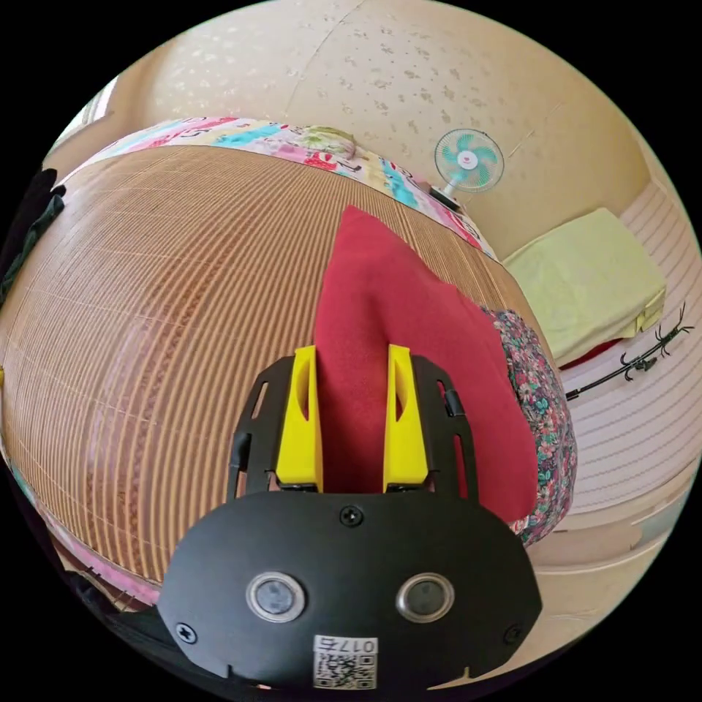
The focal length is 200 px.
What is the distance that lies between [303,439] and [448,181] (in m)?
1.447

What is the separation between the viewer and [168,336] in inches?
5.42

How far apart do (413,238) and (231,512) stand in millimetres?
557

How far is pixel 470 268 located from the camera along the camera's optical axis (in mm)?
518

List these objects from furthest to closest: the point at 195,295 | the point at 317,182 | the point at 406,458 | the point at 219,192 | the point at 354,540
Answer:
the point at 317,182
the point at 219,192
the point at 195,295
the point at 406,458
the point at 354,540

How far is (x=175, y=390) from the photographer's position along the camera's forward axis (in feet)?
0.409

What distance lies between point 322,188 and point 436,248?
0.328m

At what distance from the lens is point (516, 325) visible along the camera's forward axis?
16.54 inches

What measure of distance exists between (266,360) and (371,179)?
77.6cm

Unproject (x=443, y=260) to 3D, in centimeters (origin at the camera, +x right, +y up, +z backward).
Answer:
(23.5, 23.9, -45.4)

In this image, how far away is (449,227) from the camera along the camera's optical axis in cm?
64.5

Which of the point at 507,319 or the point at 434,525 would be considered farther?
the point at 507,319

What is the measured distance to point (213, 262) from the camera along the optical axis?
0.191 metres

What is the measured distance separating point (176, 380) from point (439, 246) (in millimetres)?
624

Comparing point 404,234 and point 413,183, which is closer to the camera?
point 404,234

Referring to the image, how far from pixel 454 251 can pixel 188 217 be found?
2.135ft

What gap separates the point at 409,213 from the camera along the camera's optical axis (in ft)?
1.749

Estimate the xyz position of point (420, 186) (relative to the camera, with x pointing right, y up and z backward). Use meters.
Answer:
(0.388, 0.940, -0.867)

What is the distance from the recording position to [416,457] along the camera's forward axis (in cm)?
6.4

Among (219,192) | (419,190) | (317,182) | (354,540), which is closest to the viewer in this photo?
(354,540)

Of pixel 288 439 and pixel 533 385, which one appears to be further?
pixel 533 385

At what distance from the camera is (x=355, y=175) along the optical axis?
533 millimetres

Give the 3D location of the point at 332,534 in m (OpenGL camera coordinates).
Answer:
(-0.005, -0.045, -0.040)
